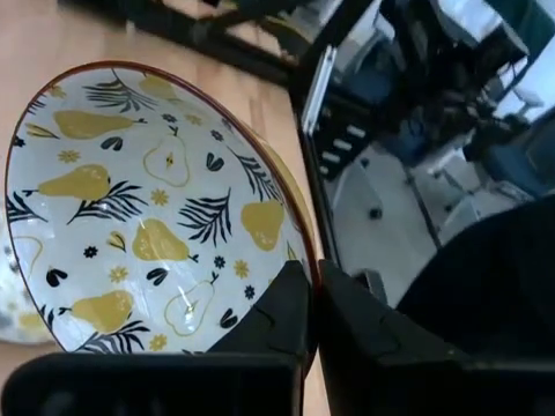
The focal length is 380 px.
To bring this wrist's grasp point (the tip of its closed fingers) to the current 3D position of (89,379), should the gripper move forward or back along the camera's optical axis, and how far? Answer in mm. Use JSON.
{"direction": "back", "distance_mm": 76}

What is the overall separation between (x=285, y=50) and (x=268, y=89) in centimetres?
14.0

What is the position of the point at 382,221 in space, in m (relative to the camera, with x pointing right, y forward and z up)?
(0.571, 2.076, -0.073)

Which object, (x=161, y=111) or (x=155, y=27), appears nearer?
(x=161, y=111)

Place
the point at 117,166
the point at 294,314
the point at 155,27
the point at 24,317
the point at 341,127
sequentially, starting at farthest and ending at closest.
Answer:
the point at 341,127 > the point at 155,27 > the point at 24,317 > the point at 117,166 > the point at 294,314

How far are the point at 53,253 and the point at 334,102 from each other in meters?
0.715

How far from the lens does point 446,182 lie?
2.650m

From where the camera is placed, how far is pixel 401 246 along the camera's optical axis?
6.685 ft

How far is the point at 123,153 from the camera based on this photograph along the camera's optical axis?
5.66 inches

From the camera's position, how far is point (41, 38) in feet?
1.578

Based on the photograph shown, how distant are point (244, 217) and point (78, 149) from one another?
0.070 metres

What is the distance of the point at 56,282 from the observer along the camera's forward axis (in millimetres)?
151

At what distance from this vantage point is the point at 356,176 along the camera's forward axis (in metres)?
2.187

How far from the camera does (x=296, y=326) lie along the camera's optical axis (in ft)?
0.218

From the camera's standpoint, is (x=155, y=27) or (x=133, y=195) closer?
(x=133, y=195)

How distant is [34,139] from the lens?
135 mm

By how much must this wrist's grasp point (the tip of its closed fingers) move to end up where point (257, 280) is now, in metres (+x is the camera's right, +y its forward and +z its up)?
(-0.013, 0.027, -0.006)

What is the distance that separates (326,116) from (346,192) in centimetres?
125.8

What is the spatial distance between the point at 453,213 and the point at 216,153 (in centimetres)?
247.3

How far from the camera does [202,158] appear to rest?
0.136 meters

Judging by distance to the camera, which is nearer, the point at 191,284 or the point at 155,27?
the point at 191,284

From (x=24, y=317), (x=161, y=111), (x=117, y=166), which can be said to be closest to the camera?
(x=161, y=111)

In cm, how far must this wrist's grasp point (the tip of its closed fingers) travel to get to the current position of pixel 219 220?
4.8

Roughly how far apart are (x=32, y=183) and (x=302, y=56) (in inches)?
26.48

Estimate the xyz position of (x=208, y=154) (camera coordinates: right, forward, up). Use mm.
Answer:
(-25, 134, 19)

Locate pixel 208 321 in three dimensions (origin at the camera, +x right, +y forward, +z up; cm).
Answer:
(-2.8, 14.8, -4.5)

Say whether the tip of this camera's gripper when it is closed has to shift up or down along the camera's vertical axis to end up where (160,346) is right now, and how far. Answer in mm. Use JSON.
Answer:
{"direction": "down", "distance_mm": 36}
